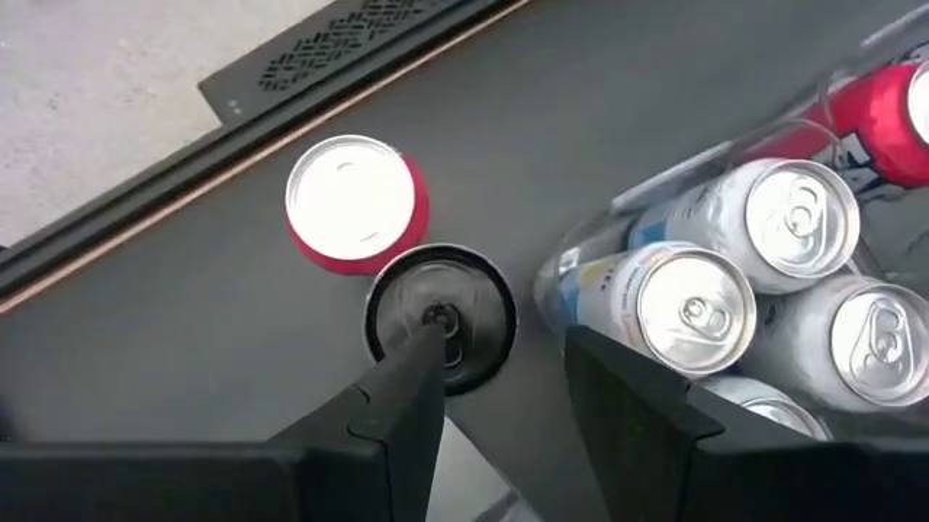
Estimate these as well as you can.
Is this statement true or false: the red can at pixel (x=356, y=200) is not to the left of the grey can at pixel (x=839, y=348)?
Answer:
false
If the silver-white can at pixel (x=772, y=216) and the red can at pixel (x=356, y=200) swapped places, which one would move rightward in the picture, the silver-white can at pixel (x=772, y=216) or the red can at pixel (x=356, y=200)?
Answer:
the red can
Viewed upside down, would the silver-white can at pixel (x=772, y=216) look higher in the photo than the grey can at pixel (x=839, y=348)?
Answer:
no
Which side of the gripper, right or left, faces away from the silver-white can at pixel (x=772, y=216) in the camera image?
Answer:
left
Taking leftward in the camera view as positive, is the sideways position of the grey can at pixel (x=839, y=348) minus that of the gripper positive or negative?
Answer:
negative
